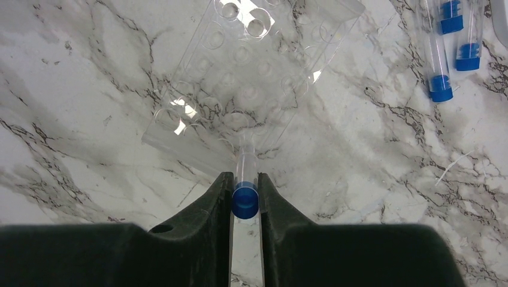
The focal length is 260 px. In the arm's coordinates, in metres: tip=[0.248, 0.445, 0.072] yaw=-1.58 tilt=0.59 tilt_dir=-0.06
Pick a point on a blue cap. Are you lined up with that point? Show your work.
Blue cap: at (245, 205)
Going straight down, the gripper lands at: (246, 177)
Offset right in the picture ≈ 0.000 m
Offset up in the picture ≈ -0.002 m
Picture right, in the arm's axes = (cos(yaw), sin(yaw)) = (cos(-1.58), sin(-1.58)) = (-0.009, -1.000)
Picture up, in the arm's axes = (-sin(yaw), cos(yaw)) = (1.000, -0.009)
Move = offset right × picture right + offset up × picture up = 0.000 × (-0.009, -1.000) + (-0.002) × (1.000, -0.009) = (-0.002, 0.000) m
New position = tip + move = (0.248, 0.445) + (-0.002, 0.000) = (0.246, 0.445) m
Distance to move = √((-0.002)² + 0.000²) = 0.002 m
Lined up (within 0.02 m)? 0.002 < 0.02, so yes
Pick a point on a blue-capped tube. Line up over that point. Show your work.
Blue-capped tube: at (471, 34)
Going straight down, the gripper lands at: (246, 177)
Offset right in the picture ≈ 0.158 m
Offset up in the picture ≈ 0.082 m
Picture right, in the arm's axes = (cos(yaw), sin(yaw)) = (cos(-1.58), sin(-1.58)) = (-0.009, -1.000)
Picture up, in the arm's axes = (-sin(yaw), cos(yaw)) = (1.000, -0.009)
Move = offset right × picture right + offset up × picture up = 0.158 × (-0.009, -1.000) + 0.082 × (1.000, -0.009) = (0.081, -0.159) m
New position = tip + move = (0.248, 0.445) + (0.081, -0.159) = (0.329, 0.286) m
Distance to move = √(0.081² + (-0.159)²) = 0.178 m
Lined up already (within 0.02 m)? 0.178 ≥ 0.02, so no
